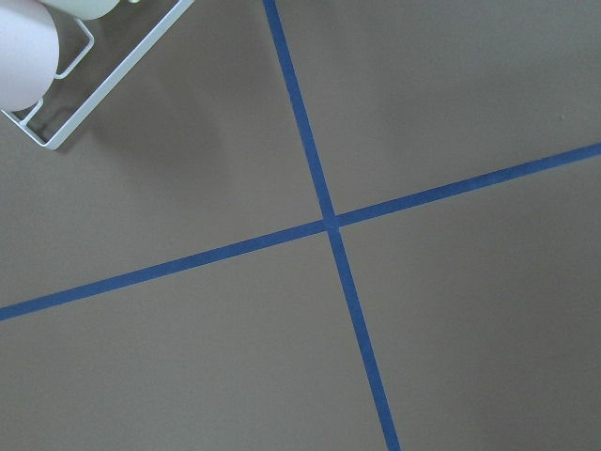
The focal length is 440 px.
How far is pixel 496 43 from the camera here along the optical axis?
1.174 feet

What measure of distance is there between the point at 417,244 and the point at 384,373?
107mm

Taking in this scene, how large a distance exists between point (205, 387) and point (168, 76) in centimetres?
25.6

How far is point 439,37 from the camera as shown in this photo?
1.177 feet

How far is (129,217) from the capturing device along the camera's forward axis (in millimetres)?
358

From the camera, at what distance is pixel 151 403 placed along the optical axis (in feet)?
1.160

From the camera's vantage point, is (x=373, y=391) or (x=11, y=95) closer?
(x=11, y=95)

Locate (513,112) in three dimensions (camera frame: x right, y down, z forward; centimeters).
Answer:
(17.3, -9.4, 35.6)

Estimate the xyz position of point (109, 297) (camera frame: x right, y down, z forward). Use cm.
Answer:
(-15.6, 5.6, 35.6)

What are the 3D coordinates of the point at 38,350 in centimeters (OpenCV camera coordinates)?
(-21.4, 10.0, 35.6)

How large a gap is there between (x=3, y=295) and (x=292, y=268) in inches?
9.42

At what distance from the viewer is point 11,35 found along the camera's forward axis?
25.1cm

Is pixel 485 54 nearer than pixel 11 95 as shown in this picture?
No

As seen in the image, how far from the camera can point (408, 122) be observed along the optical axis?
14.05 inches

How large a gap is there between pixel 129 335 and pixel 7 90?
0.198 meters

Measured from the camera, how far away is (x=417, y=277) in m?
0.353

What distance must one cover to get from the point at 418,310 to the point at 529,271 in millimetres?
95

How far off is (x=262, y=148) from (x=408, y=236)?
0.454 feet

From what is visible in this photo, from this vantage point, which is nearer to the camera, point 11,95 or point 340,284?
point 11,95

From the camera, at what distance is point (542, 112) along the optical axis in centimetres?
35.5

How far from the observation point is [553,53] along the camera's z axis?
357mm
